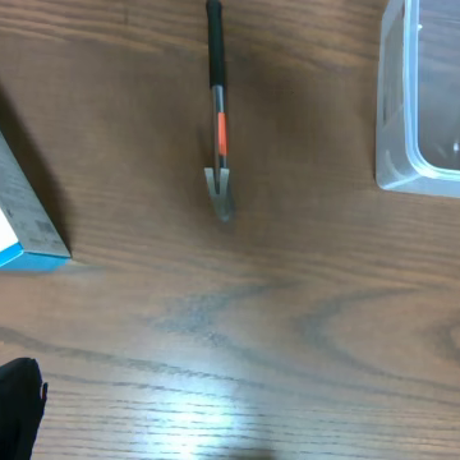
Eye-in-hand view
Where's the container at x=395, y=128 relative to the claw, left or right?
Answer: Right
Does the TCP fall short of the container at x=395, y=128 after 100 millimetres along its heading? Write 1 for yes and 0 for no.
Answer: 1
